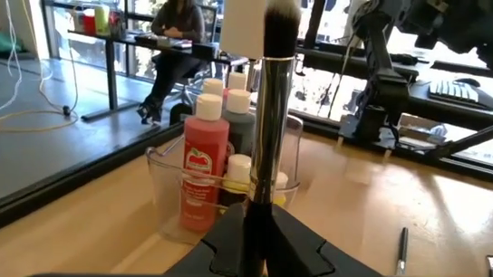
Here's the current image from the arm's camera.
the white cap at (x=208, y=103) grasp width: 0.026 m
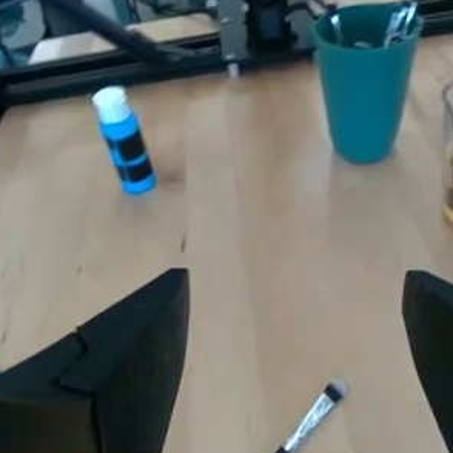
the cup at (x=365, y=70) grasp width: 0.069 m
